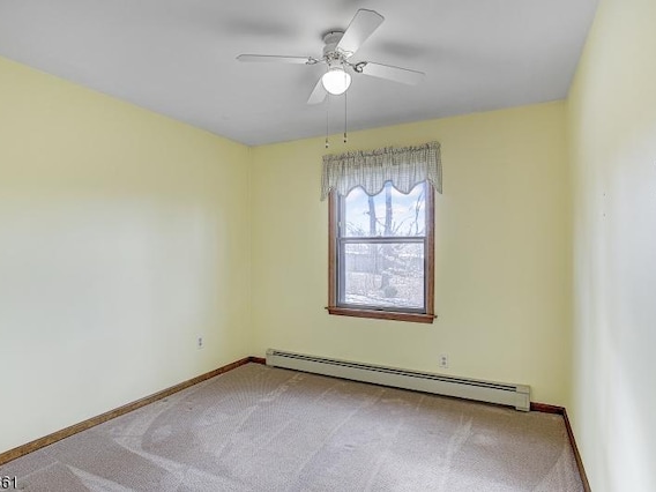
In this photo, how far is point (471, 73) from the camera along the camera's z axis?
2.70 meters

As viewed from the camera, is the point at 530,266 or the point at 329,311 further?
the point at 329,311

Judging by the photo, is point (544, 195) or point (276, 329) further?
point (276, 329)

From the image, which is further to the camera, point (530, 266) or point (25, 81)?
point (530, 266)

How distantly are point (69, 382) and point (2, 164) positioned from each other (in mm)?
1543

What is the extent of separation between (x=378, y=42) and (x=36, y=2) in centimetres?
176

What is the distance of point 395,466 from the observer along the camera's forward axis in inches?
95.4

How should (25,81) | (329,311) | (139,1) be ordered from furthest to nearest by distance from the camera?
(329,311) → (25,81) → (139,1)

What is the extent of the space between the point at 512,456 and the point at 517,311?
1.20 metres

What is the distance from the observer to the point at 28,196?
8.45 ft

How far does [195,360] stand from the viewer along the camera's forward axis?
3906 mm

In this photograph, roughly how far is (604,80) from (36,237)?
340 centimetres

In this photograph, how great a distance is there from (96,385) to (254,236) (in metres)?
2.19

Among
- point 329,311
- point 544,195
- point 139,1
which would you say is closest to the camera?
point 139,1

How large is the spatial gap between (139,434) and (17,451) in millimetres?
698

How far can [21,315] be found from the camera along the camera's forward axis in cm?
254

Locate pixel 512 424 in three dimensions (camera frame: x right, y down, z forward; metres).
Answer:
(1.38, 1.34, 2.96)

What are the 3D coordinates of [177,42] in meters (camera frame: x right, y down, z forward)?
(-0.87, -1.17, 2.26)

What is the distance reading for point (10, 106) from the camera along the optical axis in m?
2.49

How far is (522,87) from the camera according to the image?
9.56ft

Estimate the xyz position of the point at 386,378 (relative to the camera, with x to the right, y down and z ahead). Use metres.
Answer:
(0.56, 1.26, 3.76)

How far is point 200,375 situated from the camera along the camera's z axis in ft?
12.9

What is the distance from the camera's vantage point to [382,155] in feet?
12.4
